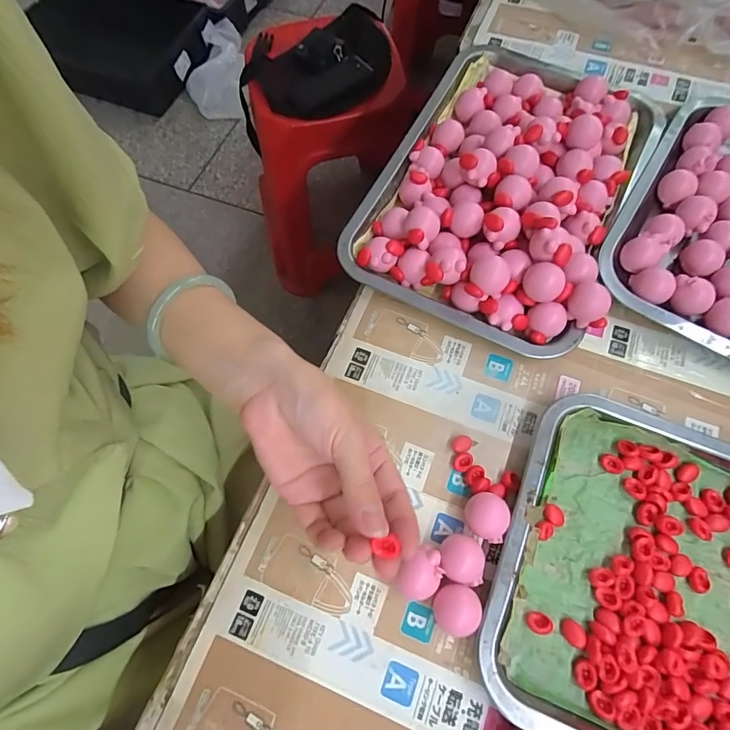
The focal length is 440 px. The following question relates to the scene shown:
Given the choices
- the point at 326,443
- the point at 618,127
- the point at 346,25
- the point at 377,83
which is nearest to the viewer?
the point at 326,443

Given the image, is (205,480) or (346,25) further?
(346,25)

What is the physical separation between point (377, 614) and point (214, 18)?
7.211ft

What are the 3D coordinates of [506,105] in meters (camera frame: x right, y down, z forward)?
(0.139, -0.254, 0.435)

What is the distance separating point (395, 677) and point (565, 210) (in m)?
0.362

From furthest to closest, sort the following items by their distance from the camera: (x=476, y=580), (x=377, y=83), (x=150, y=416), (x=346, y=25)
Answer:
(x=346, y=25)
(x=377, y=83)
(x=150, y=416)
(x=476, y=580)

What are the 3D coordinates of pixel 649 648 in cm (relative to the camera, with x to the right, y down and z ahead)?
(17.5, 17.4, 27.3)

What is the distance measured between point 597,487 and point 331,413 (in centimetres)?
21.1

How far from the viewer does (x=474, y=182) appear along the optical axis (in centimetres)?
37.9

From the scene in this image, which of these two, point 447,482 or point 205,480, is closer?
point 447,482

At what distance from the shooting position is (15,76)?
16.0 cm

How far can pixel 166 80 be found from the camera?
1654mm

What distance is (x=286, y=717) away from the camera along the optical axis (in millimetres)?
271

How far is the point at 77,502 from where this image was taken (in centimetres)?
27.1

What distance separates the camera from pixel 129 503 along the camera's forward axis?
32.8cm

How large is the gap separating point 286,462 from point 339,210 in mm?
1355

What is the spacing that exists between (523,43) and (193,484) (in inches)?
21.50

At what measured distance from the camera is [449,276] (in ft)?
1.133

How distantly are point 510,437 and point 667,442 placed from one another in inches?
4.21

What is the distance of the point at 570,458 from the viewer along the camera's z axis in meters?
0.326

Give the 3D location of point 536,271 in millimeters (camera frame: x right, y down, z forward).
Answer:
(129, -70, 334)

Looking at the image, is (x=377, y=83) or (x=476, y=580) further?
(x=377, y=83)

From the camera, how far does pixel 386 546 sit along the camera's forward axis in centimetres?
22.6
